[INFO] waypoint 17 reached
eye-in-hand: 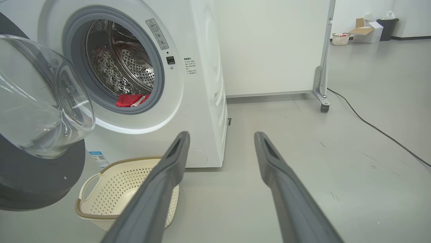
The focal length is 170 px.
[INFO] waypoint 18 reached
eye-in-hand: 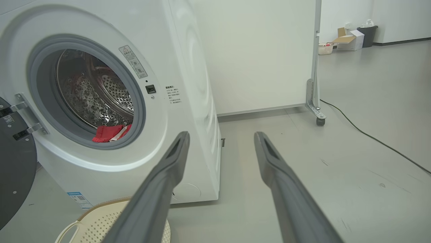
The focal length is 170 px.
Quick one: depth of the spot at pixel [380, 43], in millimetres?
About 2079 mm
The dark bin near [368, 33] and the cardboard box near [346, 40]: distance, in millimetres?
About 296 mm
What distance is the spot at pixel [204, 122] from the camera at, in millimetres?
About 514 mm
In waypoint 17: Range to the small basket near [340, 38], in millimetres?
About 2061 mm
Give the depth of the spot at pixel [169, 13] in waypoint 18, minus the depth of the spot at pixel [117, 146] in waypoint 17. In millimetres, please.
-303 mm
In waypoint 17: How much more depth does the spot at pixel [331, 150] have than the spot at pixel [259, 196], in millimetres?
About 122 mm
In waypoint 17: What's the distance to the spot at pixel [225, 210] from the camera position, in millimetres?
About 517 mm
